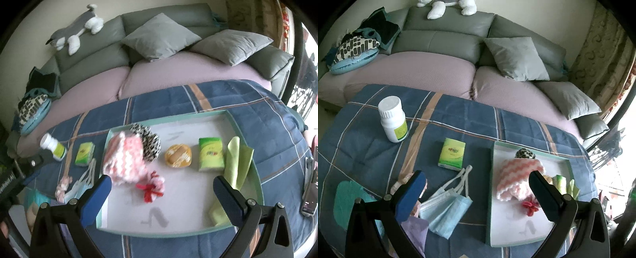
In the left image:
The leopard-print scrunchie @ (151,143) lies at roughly 8.9 inches from the camera.
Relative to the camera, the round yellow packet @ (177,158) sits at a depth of 8.8 inches.
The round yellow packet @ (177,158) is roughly 2.1 inches across.
